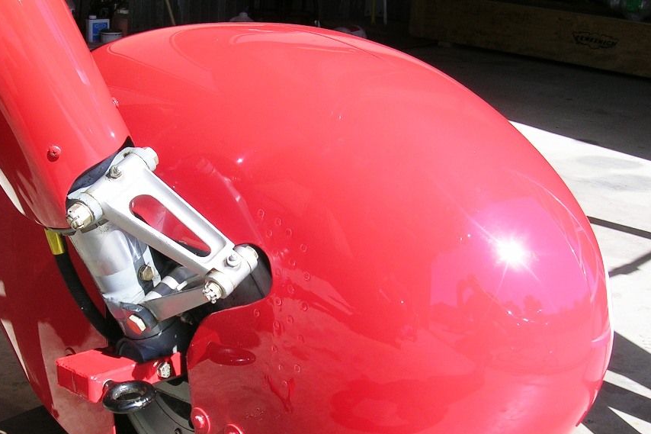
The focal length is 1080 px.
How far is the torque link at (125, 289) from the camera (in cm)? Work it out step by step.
Edge pixels: (113, 157), (229, 295)
Physical size ≈ 18.0 cm
Apparent size = sqrt((229 - 113)^2 + (295 - 157)^2) = 180 px
Distance from the camera = focal length * physical size / apparent size = 1080 * 18.0 / 180 = 108.0 cm
